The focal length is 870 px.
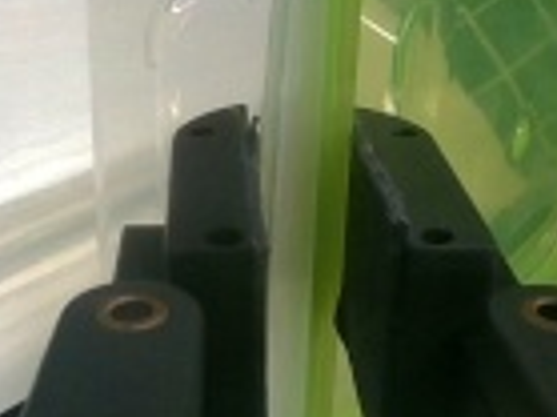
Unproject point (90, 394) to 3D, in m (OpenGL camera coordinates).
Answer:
(-0.014, -0.014, -0.064)

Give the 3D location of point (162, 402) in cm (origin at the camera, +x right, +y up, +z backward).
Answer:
(-0.9, -1.4, -6.4)

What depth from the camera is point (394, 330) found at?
0.084 meters

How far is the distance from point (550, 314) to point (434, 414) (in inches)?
0.64

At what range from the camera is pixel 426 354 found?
0.084 m

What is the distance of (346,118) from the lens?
0.103m

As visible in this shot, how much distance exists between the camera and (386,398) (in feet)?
0.285

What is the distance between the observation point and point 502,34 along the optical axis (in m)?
0.202

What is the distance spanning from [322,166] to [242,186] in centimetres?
1.2

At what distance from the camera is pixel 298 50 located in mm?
101

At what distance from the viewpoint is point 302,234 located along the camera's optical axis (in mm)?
104

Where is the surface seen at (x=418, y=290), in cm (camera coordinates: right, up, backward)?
(1.3, -0.8, -8.2)

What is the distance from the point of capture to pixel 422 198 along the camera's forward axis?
0.090m

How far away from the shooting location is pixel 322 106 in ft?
0.331
